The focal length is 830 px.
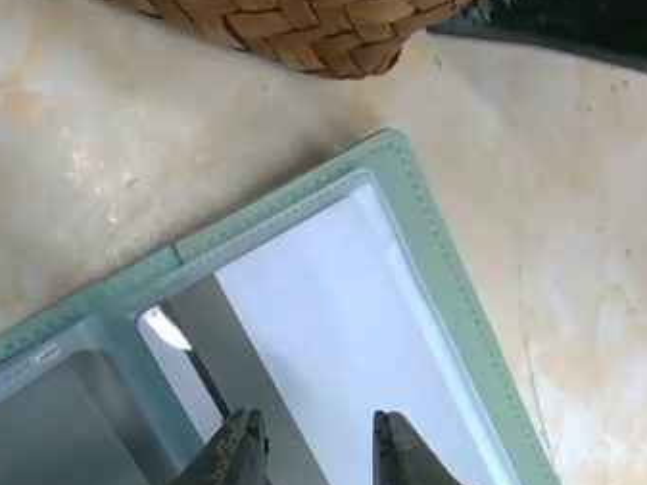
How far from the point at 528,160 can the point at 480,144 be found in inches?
0.67

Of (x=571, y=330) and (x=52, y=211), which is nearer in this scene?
(x=52, y=211)

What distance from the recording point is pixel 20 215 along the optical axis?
164 millimetres

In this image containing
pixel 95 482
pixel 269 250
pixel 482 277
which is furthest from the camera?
pixel 482 277

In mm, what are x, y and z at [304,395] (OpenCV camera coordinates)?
(-4, 33, 176)

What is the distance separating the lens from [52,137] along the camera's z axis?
17.0 cm

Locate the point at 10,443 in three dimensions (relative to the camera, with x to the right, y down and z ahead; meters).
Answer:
(-0.057, 0.036, 0.146)

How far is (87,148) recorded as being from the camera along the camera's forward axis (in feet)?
0.566

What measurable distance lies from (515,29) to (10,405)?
13.4cm

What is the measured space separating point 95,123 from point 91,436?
64 millimetres

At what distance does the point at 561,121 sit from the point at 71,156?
5.41 inches

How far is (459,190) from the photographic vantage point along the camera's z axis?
218 millimetres

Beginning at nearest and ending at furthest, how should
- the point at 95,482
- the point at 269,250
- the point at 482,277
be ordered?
the point at 95,482, the point at 269,250, the point at 482,277

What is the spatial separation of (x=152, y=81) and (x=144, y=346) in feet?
0.191

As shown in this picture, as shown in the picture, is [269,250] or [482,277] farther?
[482,277]

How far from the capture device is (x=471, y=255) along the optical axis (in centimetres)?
21.8

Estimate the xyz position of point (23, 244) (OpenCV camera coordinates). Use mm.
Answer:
(-59, 1, 164)

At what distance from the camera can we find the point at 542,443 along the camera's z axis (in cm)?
22.2

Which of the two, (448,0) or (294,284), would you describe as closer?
(448,0)

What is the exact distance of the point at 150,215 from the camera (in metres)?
0.177

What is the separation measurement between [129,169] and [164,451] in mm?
59

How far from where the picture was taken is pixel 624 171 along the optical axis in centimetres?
24.9

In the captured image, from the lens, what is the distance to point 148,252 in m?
0.176
